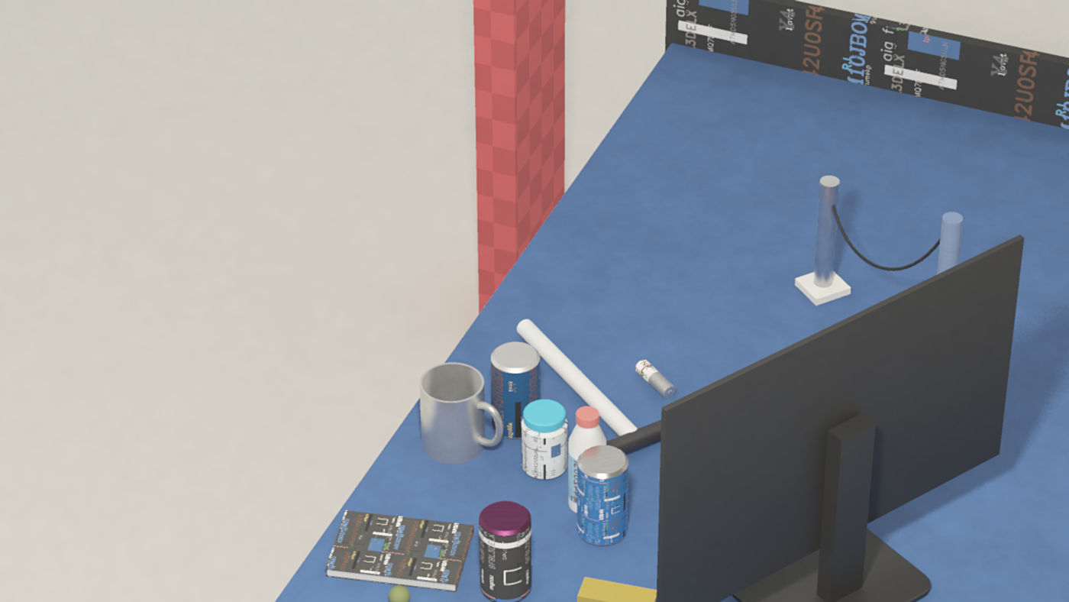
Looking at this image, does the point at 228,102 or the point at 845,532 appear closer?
the point at 845,532

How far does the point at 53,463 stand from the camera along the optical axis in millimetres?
5385

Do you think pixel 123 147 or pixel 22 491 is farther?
pixel 123 147

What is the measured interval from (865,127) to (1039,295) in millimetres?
483

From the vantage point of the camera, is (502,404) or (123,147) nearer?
(502,404)

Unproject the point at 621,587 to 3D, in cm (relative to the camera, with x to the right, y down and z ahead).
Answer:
(11.0, 35.9, 383.1)

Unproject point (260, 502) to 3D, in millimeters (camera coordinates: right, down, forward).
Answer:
(-475, 349, 5300)

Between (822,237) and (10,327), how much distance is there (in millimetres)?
1947

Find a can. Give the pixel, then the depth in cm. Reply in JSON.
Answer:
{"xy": [514, 384], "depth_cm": 408.5}

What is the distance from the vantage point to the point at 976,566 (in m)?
3.94

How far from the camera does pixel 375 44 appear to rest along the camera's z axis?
648.0cm

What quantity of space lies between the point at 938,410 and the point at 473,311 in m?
1.99

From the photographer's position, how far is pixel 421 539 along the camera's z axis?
13.006ft

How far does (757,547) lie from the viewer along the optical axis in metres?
3.75

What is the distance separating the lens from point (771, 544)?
3769 mm

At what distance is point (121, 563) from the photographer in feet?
16.98

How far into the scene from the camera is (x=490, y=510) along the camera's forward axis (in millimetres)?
3844

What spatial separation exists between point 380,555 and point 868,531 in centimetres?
63.5
